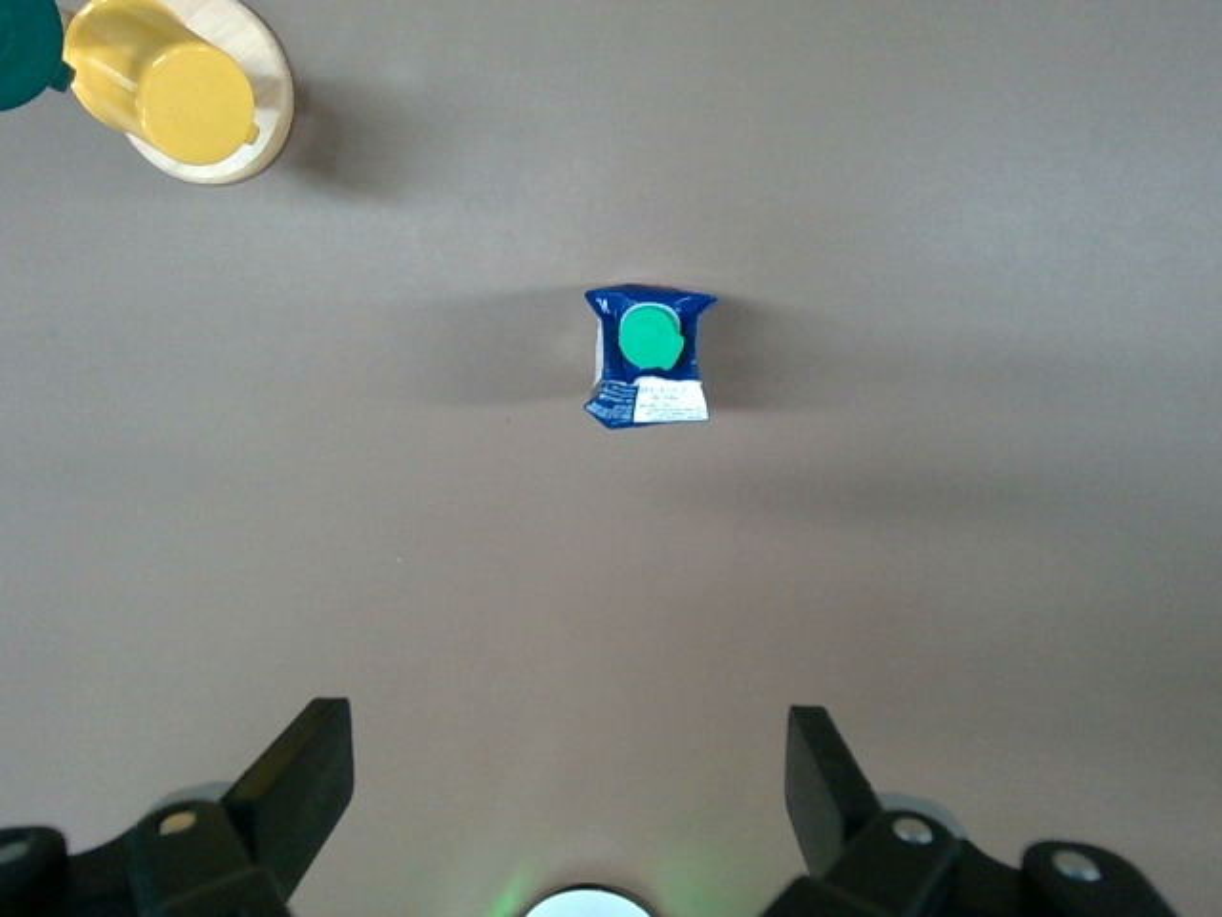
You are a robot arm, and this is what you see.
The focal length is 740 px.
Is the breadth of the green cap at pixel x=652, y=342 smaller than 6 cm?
Yes
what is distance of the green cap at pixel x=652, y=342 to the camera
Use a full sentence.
From the viewpoint of this photo, the green cap at pixel x=652, y=342 is 37.3 cm away.
